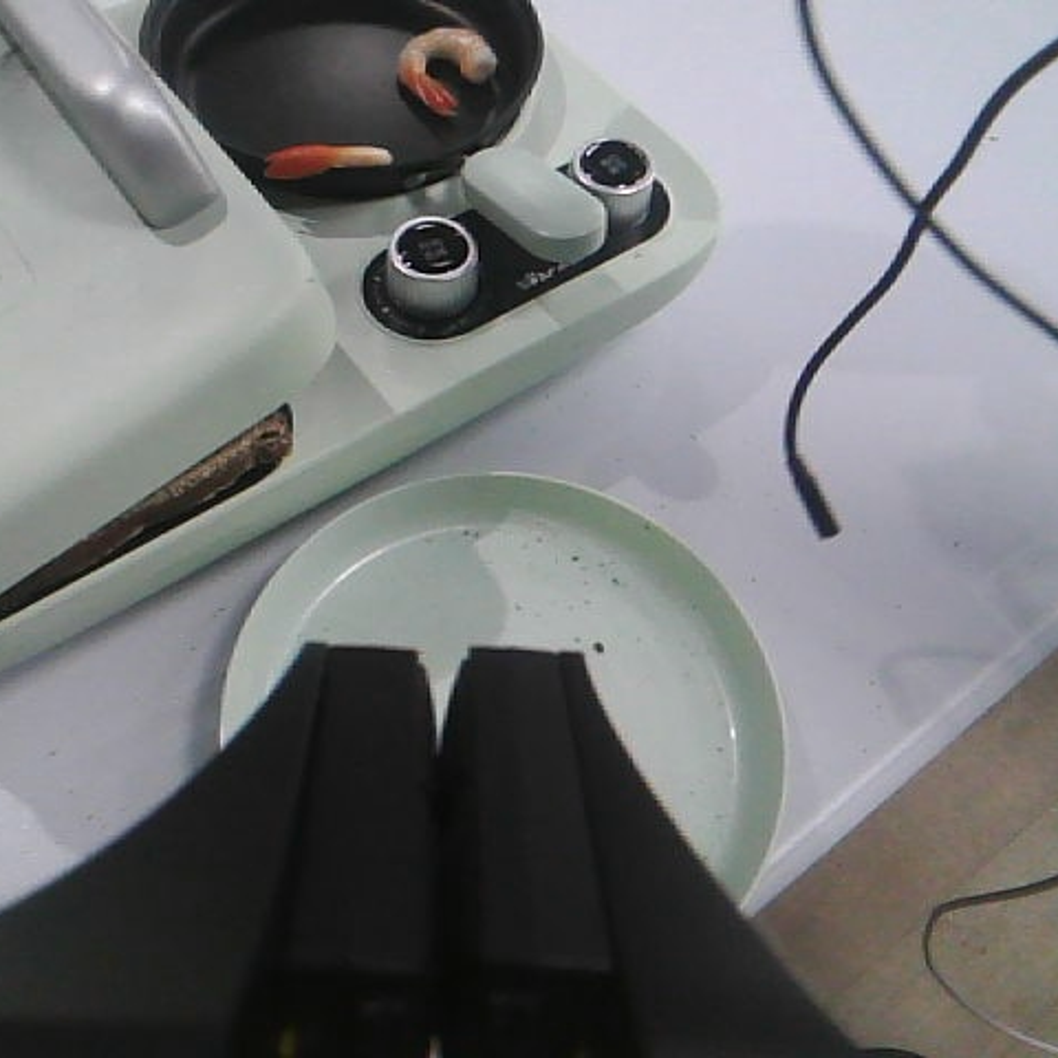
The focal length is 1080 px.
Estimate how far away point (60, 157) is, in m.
0.337
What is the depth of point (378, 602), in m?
0.394
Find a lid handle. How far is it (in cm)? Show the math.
Location: (93, 76)
Edges: (69, 122), (146, 64)
Apparent size = √((146 - 69)² + (122 - 64)²) = 96 px
True size ≈ 2.7 cm
Distance = focal length · true size / apparent size = 1080 · 2.7 / 96 = 30.4 cm
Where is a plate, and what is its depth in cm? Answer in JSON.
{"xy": [439, 567], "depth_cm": 40.3}
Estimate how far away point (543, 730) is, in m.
0.093
